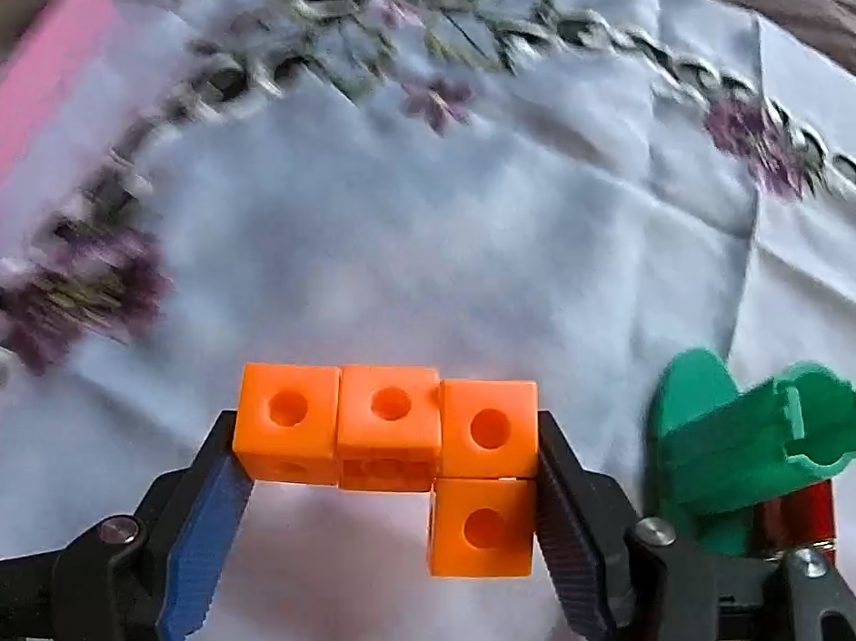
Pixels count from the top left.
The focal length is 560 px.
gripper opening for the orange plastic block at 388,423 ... 1.9 centimetres
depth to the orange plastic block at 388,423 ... 10.0 centimetres
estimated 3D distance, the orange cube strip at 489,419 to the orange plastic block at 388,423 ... 2.0 centimetres
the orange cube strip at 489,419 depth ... 10.3 centimetres
